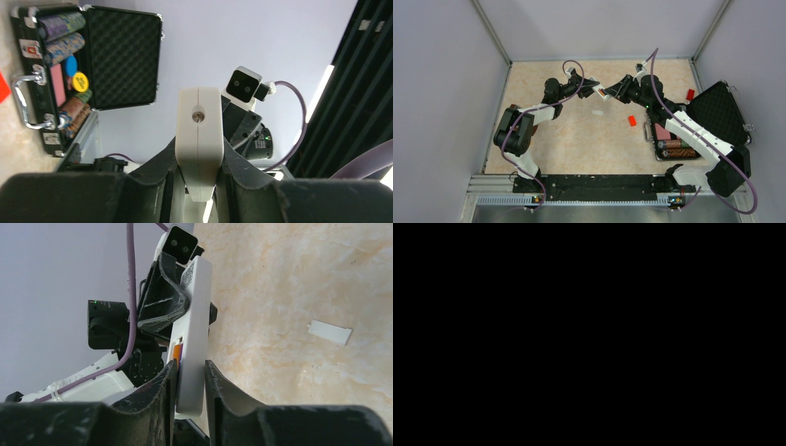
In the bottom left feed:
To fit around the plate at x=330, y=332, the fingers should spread 2.5 centimeters.
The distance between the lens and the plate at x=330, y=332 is 32.3 centimeters.
